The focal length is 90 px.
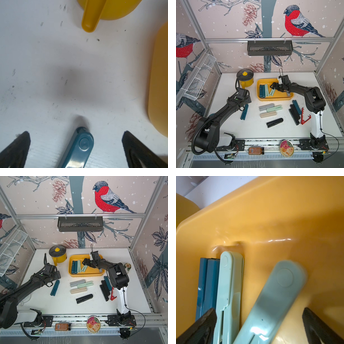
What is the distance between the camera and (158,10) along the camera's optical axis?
9.46 inches

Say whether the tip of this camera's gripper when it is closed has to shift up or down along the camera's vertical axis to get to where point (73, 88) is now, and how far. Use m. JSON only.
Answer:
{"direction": "up", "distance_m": 0.040}

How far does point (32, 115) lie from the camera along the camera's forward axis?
0.525 feet

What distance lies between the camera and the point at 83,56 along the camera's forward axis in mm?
191

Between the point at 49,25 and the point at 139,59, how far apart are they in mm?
201

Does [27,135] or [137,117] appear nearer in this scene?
[27,135]

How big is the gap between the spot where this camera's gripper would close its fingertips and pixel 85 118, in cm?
8.2

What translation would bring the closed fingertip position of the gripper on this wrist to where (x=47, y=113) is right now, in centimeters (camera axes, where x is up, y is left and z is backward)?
(-0.2, 5.8, -6.9)

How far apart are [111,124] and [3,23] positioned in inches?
11.02

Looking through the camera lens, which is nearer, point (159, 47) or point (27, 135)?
point (27, 135)

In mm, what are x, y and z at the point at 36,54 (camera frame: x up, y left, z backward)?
(54, 93, -175)

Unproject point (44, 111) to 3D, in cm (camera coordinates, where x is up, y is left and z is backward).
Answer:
(-4.6, 7.2, -16.5)

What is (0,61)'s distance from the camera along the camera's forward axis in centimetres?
16.1

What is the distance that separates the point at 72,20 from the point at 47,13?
53 mm

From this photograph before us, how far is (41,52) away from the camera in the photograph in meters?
0.177

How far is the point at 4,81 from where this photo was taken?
158 millimetres

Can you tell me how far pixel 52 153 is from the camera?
6.25 inches

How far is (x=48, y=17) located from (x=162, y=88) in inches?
9.57

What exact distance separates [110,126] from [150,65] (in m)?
0.147

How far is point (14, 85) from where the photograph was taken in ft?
0.527

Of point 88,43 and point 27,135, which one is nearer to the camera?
point 27,135

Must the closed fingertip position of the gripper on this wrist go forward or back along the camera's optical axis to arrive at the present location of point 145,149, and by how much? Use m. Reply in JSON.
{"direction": "back", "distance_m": 0.022}

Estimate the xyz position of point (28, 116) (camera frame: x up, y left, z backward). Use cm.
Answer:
(-5.4, 9.9, -15.9)

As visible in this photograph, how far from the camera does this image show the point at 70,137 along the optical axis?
0.549 ft

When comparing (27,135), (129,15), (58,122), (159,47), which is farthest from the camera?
(129,15)

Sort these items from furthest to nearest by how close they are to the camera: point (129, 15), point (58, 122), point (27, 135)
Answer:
point (129, 15) > point (58, 122) > point (27, 135)

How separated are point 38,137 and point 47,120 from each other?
0.096 feet
